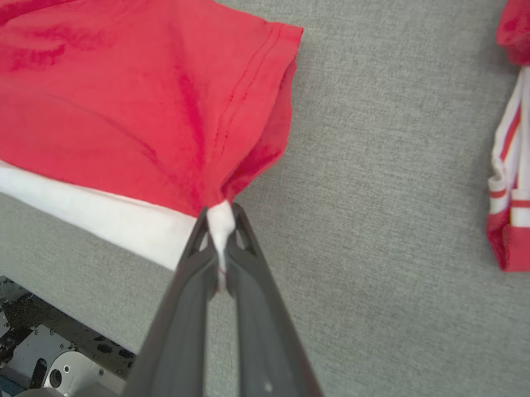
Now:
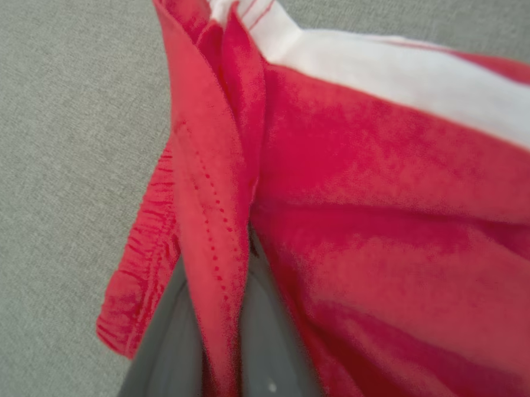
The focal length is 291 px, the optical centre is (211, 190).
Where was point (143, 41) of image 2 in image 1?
out of view
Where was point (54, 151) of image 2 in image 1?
out of view
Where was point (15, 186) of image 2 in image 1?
out of view
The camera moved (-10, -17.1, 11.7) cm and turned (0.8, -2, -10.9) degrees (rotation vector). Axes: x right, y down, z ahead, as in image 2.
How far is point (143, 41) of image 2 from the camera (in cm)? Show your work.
Match in image 1: out of view, so can't triangulate
Estimated depth ~ 17.7 cm
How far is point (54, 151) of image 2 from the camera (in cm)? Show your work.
Match in image 1: out of view, so can't triangulate
Estimated depth ~ 17.3 cm
